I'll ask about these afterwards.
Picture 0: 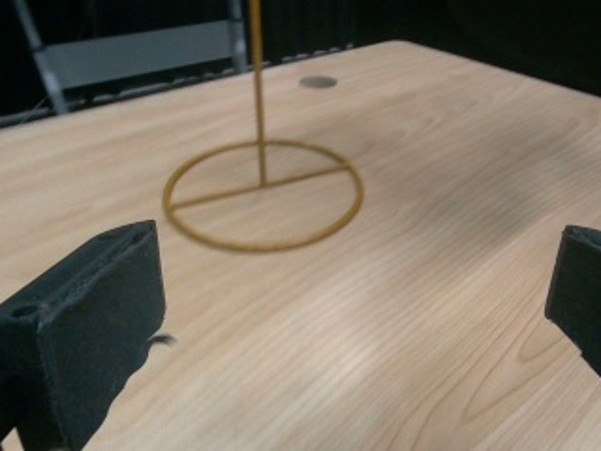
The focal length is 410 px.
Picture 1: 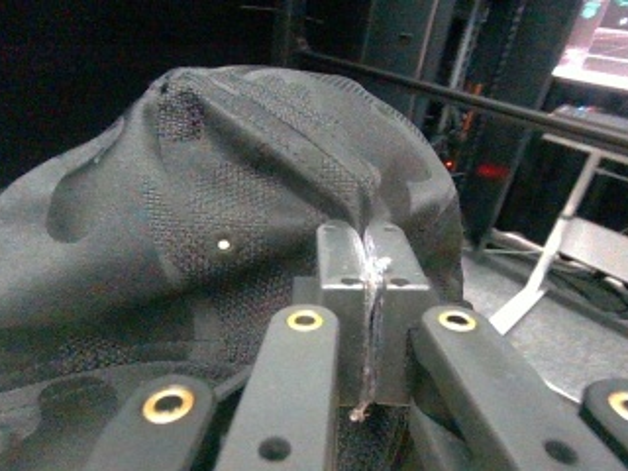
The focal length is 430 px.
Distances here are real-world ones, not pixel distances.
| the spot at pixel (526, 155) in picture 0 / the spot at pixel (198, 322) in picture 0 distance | 333 mm. |
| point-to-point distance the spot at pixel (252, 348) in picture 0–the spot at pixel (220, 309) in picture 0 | 34 mm. |
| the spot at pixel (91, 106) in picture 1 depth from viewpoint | 1131 mm. |
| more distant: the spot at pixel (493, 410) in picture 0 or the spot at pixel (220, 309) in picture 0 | The spot at pixel (220, 309) in picture 0. |
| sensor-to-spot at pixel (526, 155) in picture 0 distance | 379 mm. |
